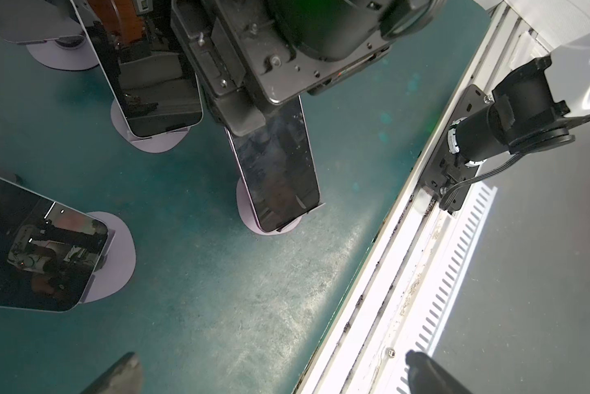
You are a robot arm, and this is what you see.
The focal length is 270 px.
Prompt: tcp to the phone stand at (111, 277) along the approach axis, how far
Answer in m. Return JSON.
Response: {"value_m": 0.162}

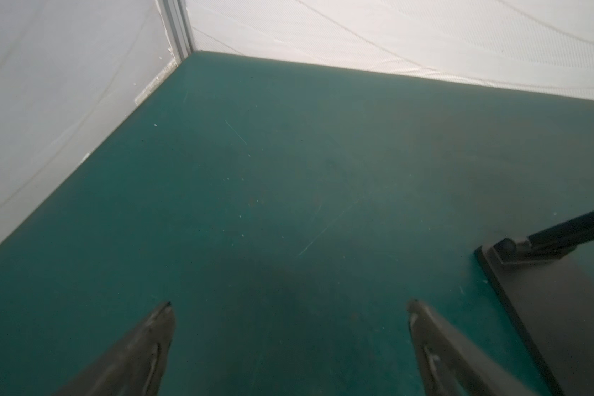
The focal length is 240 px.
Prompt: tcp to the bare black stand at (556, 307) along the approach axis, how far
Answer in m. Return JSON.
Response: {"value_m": 0.048}

